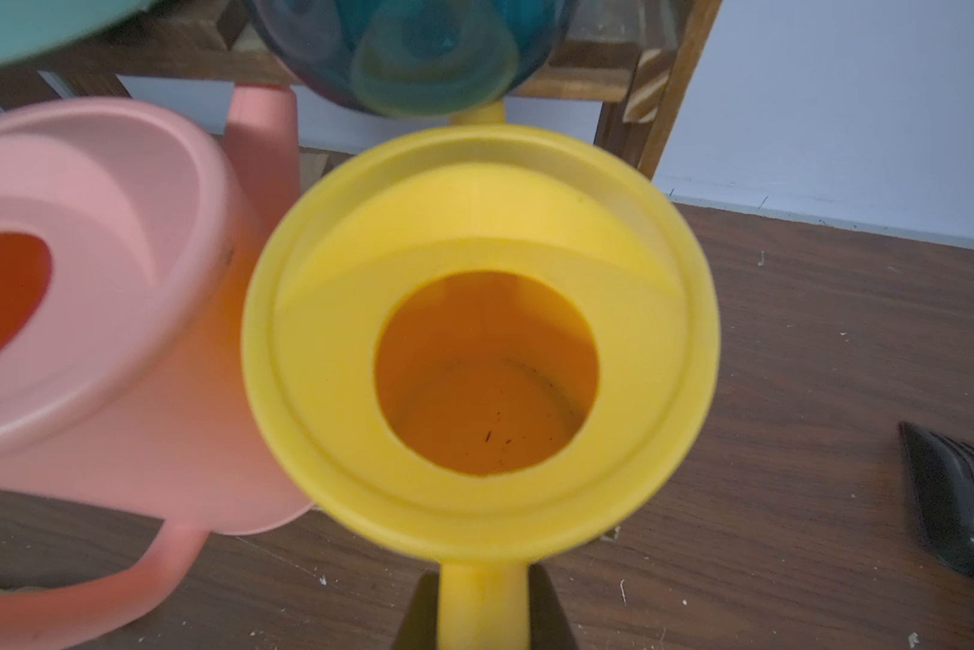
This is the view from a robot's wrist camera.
How would the gripper need to translate, in its own coordinates, for its tips to touch the small yellow watering can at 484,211?
Right: 0.2 cm, up: 7.6 cm and forward: 3.0 cm.
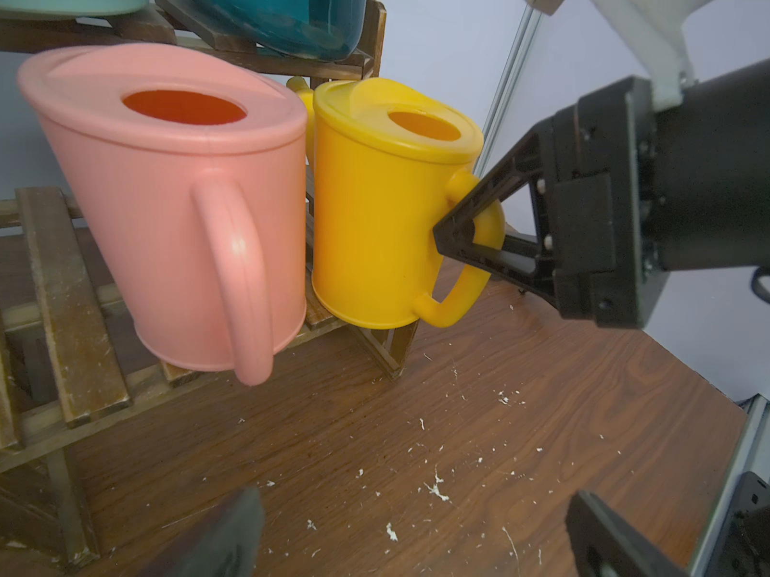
How would the gripper need to translate, in its own coordinates, for its tips to touch the pink can at 174,135?
Left: 7.6 cm, up: 8.9 cm and forward: 5.6 cm.
